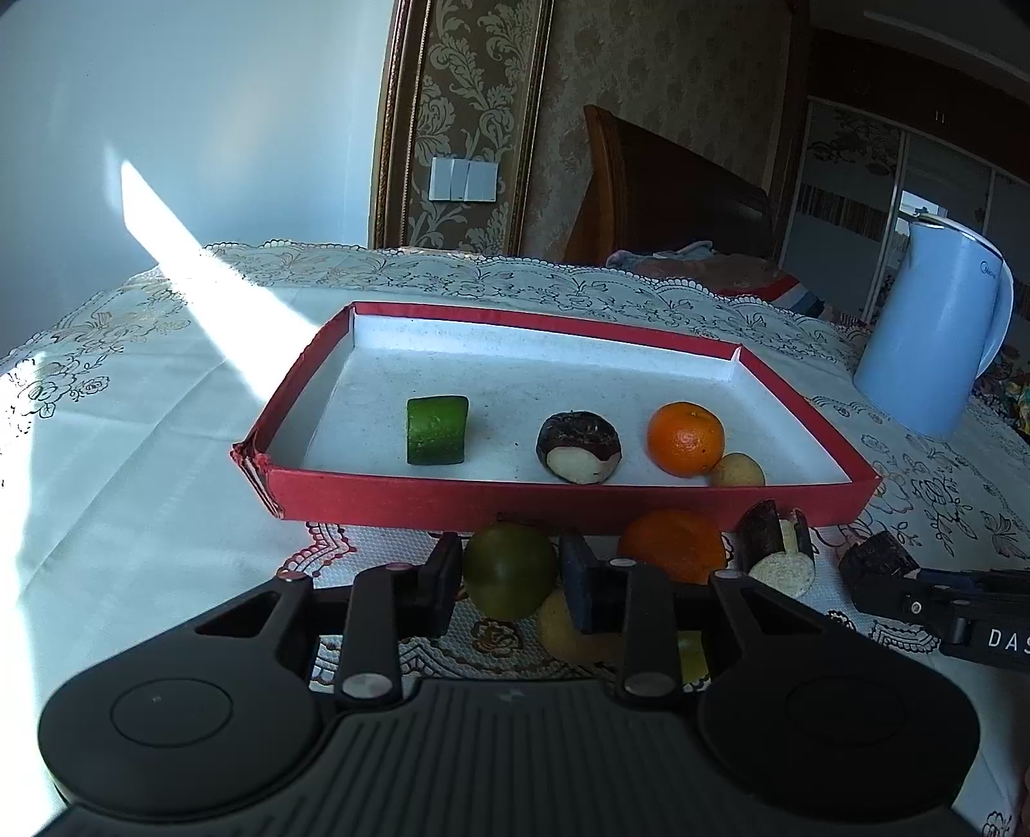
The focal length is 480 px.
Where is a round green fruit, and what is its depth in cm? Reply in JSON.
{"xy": [509, 564], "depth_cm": 14.0}
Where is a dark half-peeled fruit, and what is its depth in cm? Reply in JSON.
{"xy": [577, 445], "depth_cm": 22.2}
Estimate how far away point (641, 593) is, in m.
0.09
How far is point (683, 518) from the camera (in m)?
0.18
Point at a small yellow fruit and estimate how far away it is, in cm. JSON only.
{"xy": [734, 469], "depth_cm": 22.1}
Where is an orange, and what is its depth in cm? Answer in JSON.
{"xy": [684, 434], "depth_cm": 23.4}
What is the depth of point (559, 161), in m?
1.12
